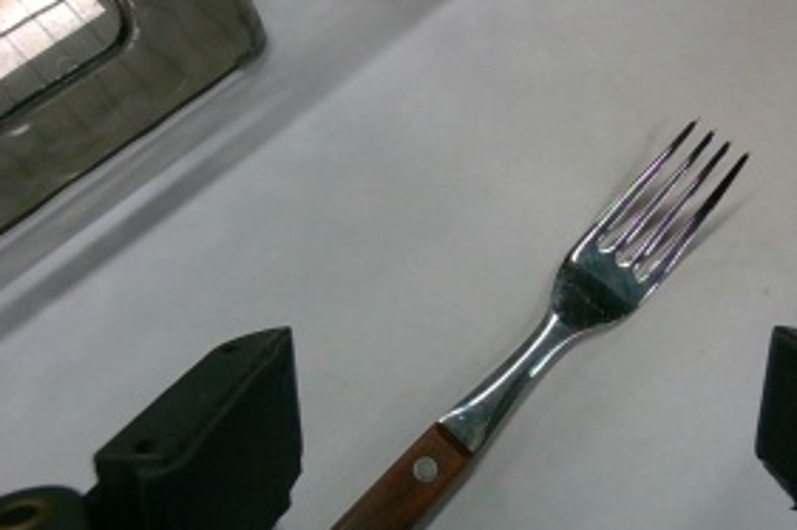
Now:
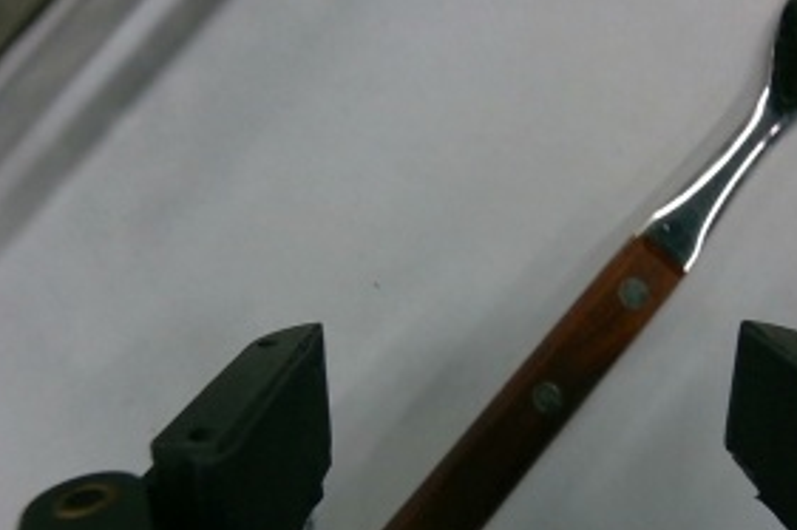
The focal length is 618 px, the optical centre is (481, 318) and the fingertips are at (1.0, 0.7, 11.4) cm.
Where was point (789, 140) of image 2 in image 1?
[570, 356]
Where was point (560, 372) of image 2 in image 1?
out of view
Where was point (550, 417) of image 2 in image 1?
out of view
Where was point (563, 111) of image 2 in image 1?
[390, 323]
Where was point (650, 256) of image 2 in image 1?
[441, 439]
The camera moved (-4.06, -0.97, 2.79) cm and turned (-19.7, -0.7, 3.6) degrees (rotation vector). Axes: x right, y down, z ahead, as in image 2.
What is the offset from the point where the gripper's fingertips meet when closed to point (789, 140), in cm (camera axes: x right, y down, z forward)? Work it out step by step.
Match in image 1: (570, 356)
Lens distortion: small
With the camera's turn undone = (570, 356) rotated by (19.7, 0.7, -3.6) degrees = (577, 132)
Disparity in x = 577 - 789 = -212 px
Pixels from centre = 577 - 481 = 96 px
Depth = (focal length · move right - pixels from centre · move ahead) / disparity = (618 · (-4.06) - 96 · 2.79) / (-212) = (-2509.08 - 267.84) / (-212) = -2776.92 / (-212) = 13.1 cm
Right of the camera = (x - centre x) · depth / focal length = (789 - 481) · 13.1 / 618 = 6.5 cm
Down from the camera = (y - centre y) · depth / focal length = (140 - 318) · 13.1 / 618 = -3.8 cm
From the fingertips = (right, down, depth) - fingertips = (6.5, -3.8, 13.1) - (1.0, 0.7, 11.4) = (5.5, -4.5, 1.7) cm
Between the fingers? no
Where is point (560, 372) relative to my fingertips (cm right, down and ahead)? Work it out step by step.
Match in image 1: out of view, so can't triangulate
Depth by eye ≈ 12.3 cm
Right of the camera = (x - centre x) · depth / focal length = (560 - 481) · 12.3 / 618 = 1.6 cm
Down from the camera = (y - centre y) · depth / focal length = (372 - 318) · 12.3 / 618 = 1.1 cm
From the fingertips = (right, down, depth) - fingertips = (1.6, 1.1, 12.3) - (1.0, 0.7, 11.4) = (0.6, 0.4, 0.9) cm
Between the fingers? maybe
